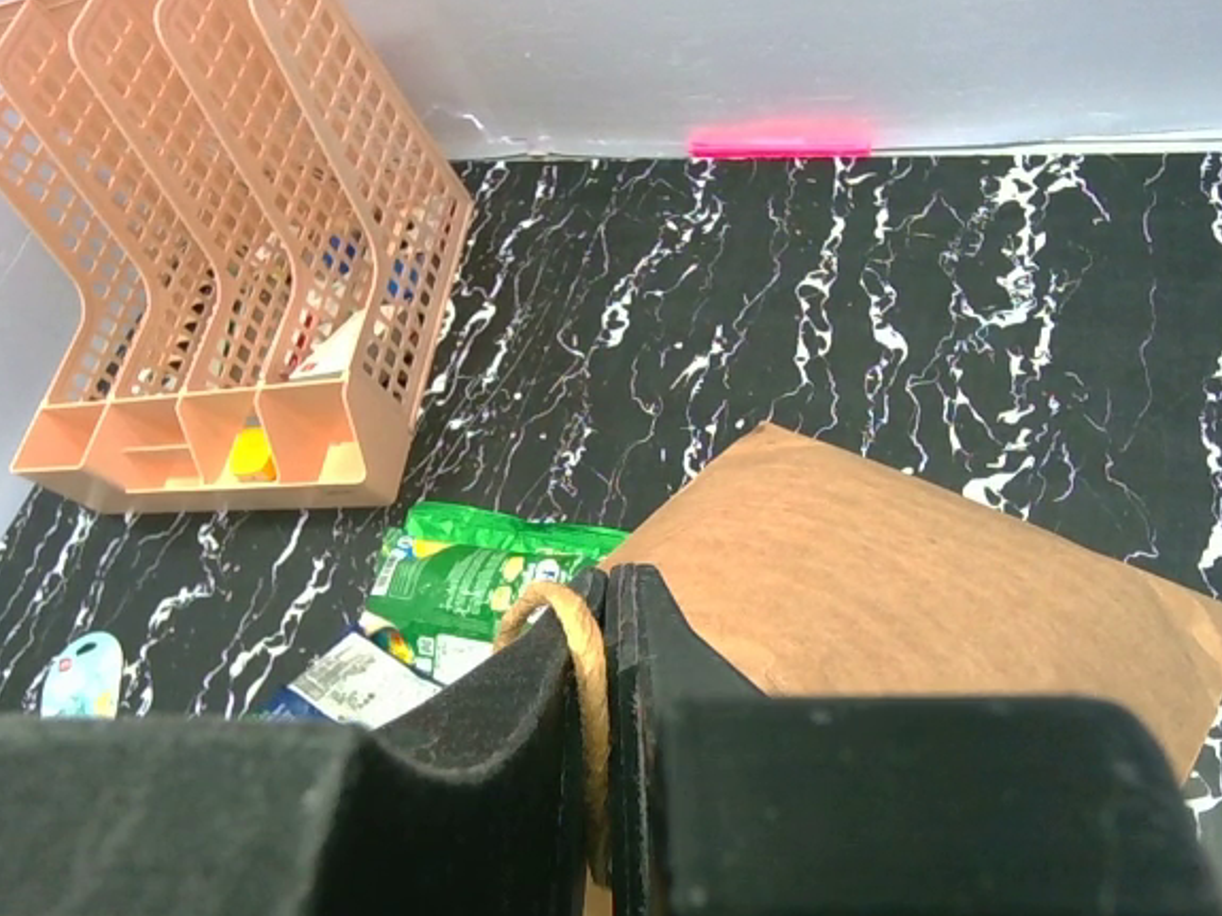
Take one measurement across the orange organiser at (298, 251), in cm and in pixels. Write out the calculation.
Physical size: about 36.2 cm
Edges: (44, 241), (464, 230)
Size in pixels = sqrt((464 - 44)^2 + (241 - 230)^2) = 420 px
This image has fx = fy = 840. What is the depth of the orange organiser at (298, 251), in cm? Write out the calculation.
Distance = focal length * physical size / size in pixels = 840 * 36.2 / 420 = 72.4 cm
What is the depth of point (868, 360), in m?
0.59
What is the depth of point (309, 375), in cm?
64.4
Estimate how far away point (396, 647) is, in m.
0.57
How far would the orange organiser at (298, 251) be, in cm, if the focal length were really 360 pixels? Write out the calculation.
Distance = focal length * physical size / size in pixels = 360 * 36.2 / 420 = 31.0 cm
